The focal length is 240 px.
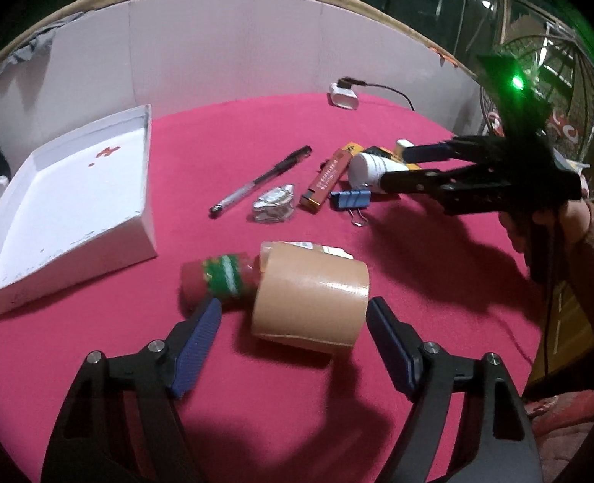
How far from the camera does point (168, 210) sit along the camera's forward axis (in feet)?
0.606

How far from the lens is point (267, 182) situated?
0.732ft

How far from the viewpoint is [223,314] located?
5.26 inches

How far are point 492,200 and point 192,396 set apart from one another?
212 mm

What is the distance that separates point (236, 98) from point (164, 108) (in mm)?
147

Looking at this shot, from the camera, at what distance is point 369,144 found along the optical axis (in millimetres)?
312

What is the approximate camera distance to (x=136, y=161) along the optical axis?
0.757 ft

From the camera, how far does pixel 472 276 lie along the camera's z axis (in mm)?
172

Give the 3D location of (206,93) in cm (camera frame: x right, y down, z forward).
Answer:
(-16.8, -27.8, 35.6)

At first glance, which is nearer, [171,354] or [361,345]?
[171,354]

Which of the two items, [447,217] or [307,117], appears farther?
[307,117]

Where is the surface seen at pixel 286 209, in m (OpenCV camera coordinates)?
(-0.008, -0.025, 0.187)

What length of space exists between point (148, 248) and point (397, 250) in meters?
0.192

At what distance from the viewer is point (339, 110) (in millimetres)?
403

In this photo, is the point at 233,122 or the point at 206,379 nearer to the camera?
the point at 206,379

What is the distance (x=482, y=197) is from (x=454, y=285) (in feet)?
0.272

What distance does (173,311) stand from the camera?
12.9 cm

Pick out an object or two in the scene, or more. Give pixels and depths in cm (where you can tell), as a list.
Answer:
- tan tape roll [311,298]: 8.9 cm
- bottle [372,169]: 19.4 cm
- empty white tray [72,206]
